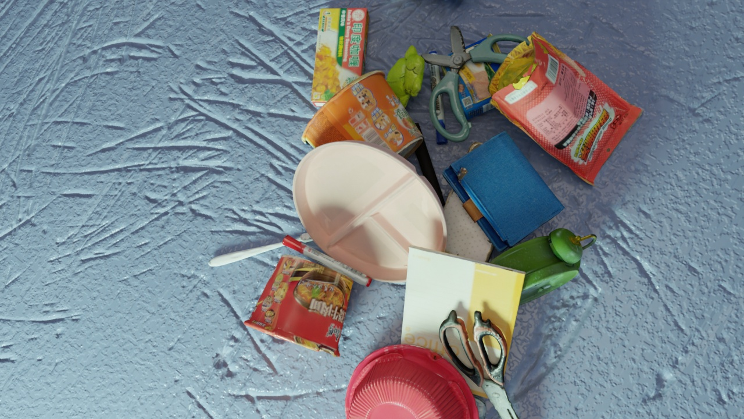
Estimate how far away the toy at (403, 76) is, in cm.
78.6
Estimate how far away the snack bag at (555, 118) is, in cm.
71.0
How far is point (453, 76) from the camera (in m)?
0.732
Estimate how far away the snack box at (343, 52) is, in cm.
84.1
